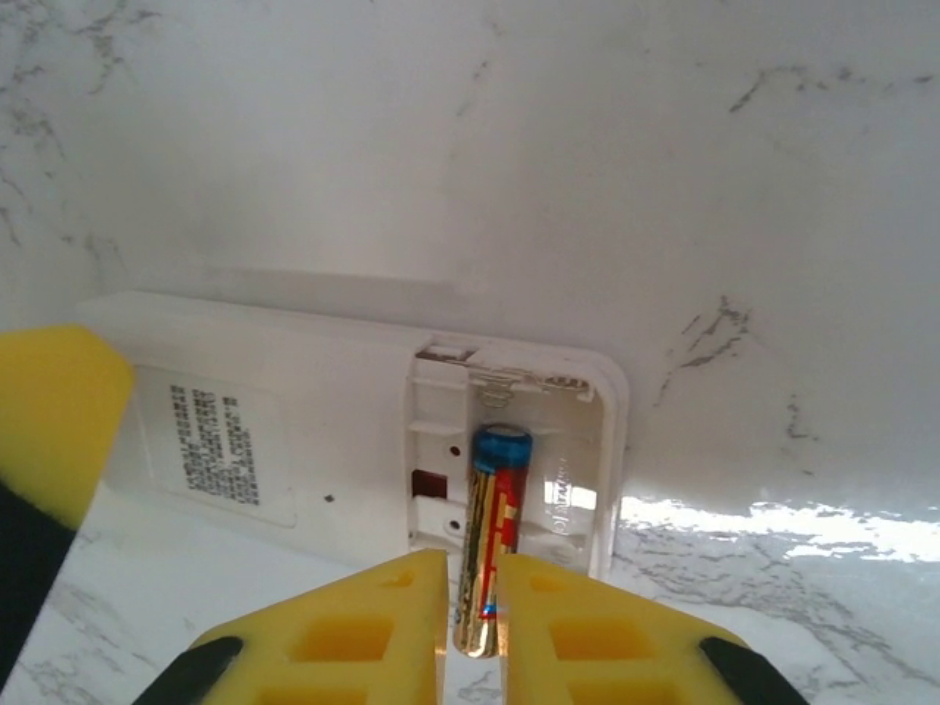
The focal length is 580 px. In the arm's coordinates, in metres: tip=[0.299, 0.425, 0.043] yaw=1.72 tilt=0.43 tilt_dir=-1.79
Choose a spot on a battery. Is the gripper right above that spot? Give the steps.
Battery: pixel (501, 456)
Spot straight below the gripper: (501, 540)
Offset right in the picture: about -0.001 m
Offset up in the picture: about 0.016 m
Picture right, in the arm's axes = (cos(yaw), sin(yaw)) = (cos(1.72), sin(1.72)) = (-0.149, 0.989)
Picture up, in the arm's axes = (-sin(yaw), cos(yaw)) = (-0.989, -0.149)
Move = offset right * picture right + offset up * picture up = -0.001 * (-0.149, 0.989) + 0.016 * (-0.989, -0.149) = (-0.016, -0.003) m
Goal = tip + move = (0.299, 0.425) + (-0.016, -0.003) = (0.283, 0.422) m
Distance to move = sqrt((-0.016)^2 + (-0.003)^2) = 0.016 m
Lined up (within 0.02 m)? 0.016 < 0.02, so yes
